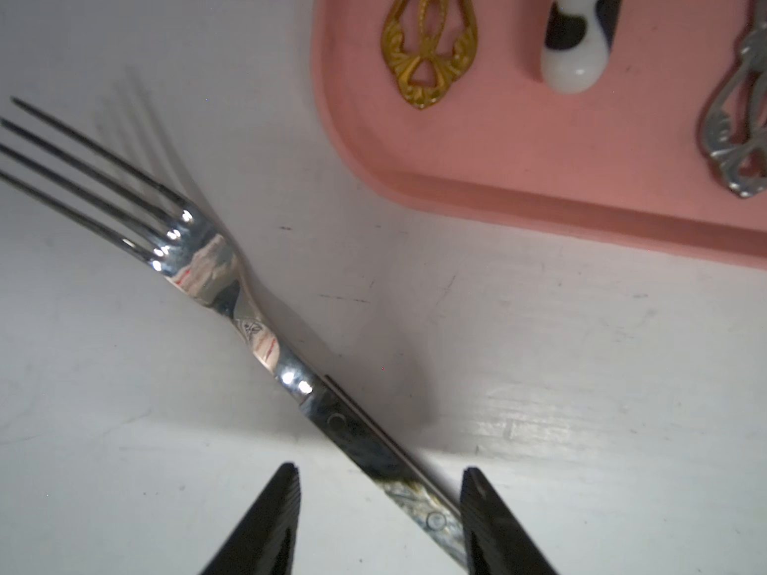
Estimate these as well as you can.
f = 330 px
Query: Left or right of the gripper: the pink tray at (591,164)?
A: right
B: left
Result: A
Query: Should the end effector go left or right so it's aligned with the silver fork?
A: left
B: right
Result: A
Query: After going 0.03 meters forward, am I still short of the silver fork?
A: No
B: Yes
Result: B
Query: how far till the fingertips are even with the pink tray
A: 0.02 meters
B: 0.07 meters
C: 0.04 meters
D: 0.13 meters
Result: C
